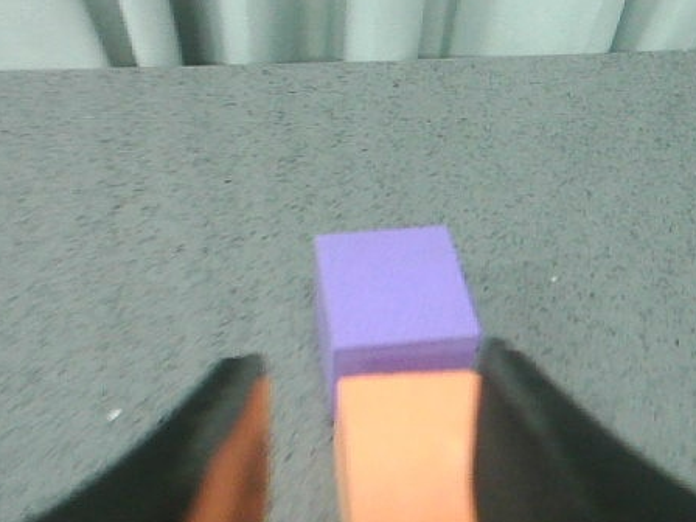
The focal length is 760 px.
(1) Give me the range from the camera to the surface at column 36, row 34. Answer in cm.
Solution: 48.0 centimetres
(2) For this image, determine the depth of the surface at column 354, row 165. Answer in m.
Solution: 0.453 metres
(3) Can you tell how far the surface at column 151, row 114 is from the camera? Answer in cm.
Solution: 47.5 centimetres
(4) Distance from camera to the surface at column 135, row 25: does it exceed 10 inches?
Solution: yes
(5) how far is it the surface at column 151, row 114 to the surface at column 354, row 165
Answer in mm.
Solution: 133 millimetres
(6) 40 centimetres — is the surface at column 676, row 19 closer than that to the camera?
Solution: no
